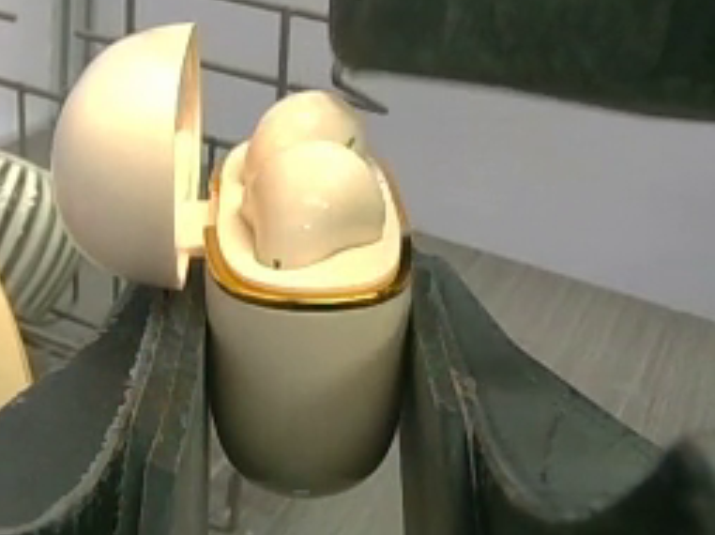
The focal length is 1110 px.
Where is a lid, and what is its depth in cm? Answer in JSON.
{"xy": [128, 122], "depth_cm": 10.9}
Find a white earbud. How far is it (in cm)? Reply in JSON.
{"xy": [316, 204], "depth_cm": 11.5}
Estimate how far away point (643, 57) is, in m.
0.15
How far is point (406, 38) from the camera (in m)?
0.14
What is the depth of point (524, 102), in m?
0.85
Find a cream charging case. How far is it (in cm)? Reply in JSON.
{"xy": [311, 339], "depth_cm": 11.0}
